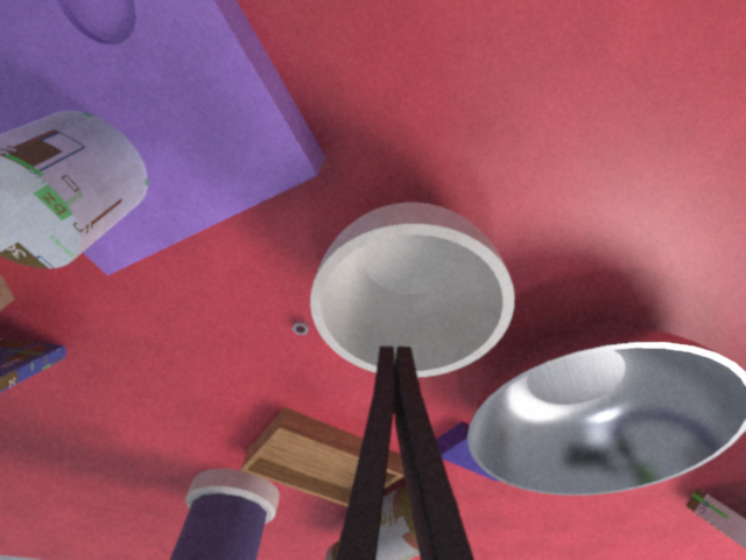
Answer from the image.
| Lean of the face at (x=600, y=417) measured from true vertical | 56° |
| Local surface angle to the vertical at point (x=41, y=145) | 0° |
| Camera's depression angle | 53° |
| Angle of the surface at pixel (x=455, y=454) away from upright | 89° |
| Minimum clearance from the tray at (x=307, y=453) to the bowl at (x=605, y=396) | 3.6 inches |
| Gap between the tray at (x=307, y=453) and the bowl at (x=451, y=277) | 5.2 inches |
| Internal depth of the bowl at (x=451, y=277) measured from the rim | 1.8 inches |
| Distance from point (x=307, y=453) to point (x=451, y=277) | 9.0 inches |
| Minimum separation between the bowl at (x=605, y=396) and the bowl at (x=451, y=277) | 1.1 inches |
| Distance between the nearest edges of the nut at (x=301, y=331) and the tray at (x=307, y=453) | 3.6 inches |
